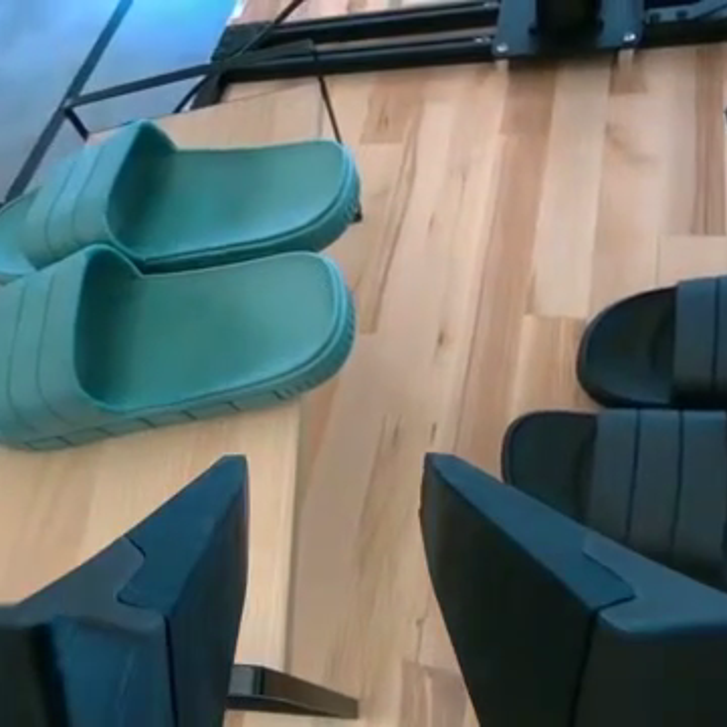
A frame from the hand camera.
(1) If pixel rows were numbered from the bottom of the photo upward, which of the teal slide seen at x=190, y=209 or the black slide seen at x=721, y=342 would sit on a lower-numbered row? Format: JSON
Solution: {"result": "the black slide"}
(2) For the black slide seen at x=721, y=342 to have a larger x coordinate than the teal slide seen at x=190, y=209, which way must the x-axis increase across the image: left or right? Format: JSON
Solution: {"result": "right"}
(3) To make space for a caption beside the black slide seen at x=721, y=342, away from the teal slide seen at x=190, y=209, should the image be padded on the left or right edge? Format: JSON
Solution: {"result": "right"}
